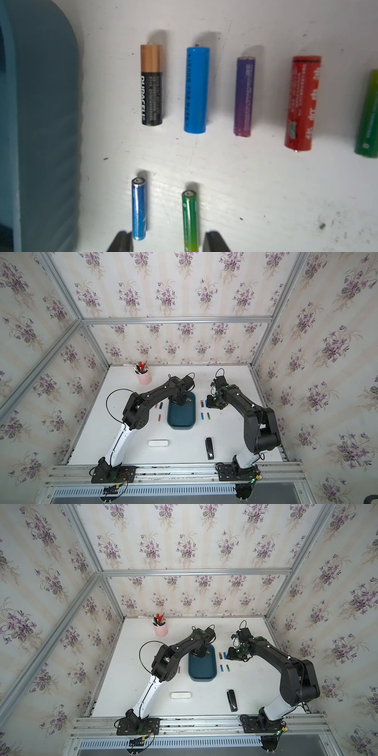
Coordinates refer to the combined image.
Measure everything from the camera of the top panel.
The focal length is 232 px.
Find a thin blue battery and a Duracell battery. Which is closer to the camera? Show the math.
Thin blue battery: pixel (138, 209), depth ≈ 16.8 cm
Duracell battery: pixel (150, 85), depth ≈ 14.4 cm
Depths: 14.4 < 16.8
Closer: Duracell battery
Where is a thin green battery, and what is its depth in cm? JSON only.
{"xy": [190, 222], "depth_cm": 15.7}
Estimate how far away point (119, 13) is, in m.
0.154
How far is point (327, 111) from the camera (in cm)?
12.9
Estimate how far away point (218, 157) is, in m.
0.152
